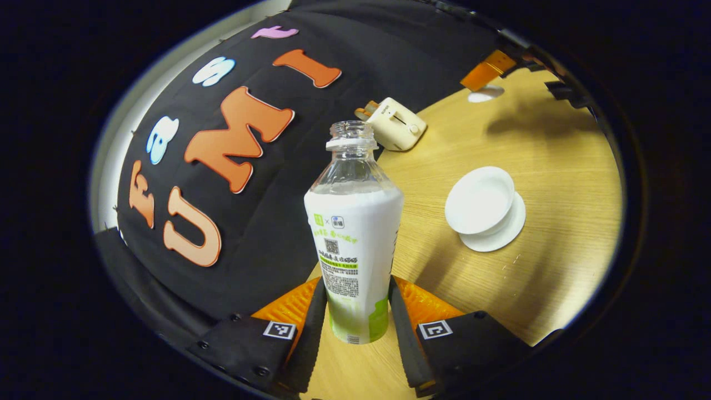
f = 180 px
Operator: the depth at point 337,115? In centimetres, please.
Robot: About 52.6 cm.
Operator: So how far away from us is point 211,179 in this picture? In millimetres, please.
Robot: 465 mm, roughly.
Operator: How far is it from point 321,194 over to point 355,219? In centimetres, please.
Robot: The distance is about 2.1 cm.
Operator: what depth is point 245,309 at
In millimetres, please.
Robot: Close to 528 mm.
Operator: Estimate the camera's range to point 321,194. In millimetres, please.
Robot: I'd estimate 85 mm.
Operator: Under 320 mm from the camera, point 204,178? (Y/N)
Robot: N.
